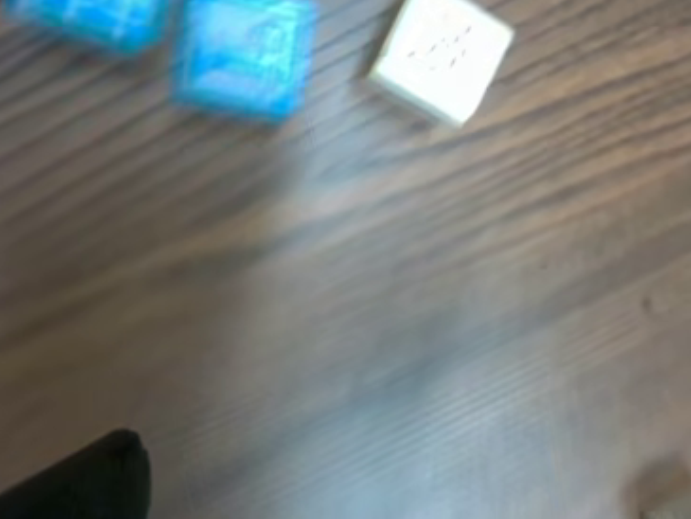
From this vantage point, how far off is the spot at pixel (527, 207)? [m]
0.212 meters

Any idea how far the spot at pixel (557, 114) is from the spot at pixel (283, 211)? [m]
0.100 meters

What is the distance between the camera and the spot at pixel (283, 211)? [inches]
7.8 inches

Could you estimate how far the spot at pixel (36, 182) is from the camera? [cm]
18.7 centimeters

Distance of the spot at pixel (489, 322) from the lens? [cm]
21.8 centimeters

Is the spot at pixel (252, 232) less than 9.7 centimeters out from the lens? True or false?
false

